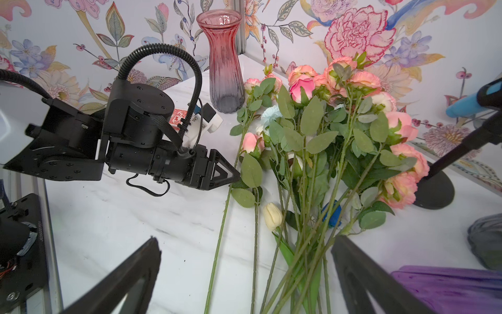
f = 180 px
Q: Assuming camera axes x right, y up, z forward, what's the position vector of the white bud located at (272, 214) with respect to the gripper fingertips, in metres?
A: (0.048, -0.054, 0.216)
Q: Assuming camera axes x right, y up, z forward, what's the position vector of the pink vase with respect to the gripper fingertips, in metres?
A: (-0.046, 0.221, 0.355)
